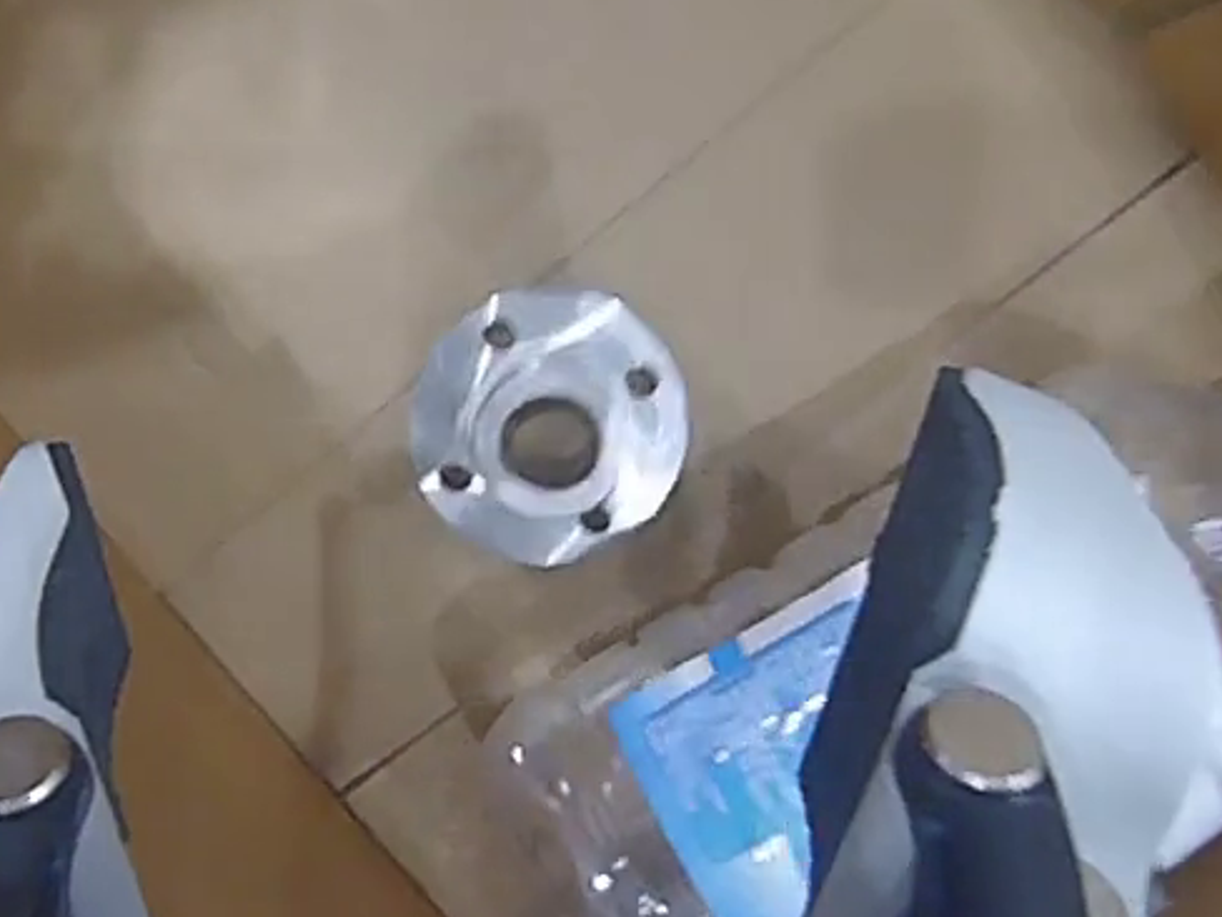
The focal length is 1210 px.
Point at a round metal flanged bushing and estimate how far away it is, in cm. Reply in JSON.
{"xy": [554, 422], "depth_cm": 23.8}
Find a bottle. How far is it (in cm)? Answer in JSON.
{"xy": [654, 762], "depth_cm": 19.6}
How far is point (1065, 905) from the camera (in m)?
0.076
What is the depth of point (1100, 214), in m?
0.235
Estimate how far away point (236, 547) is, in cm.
25.0
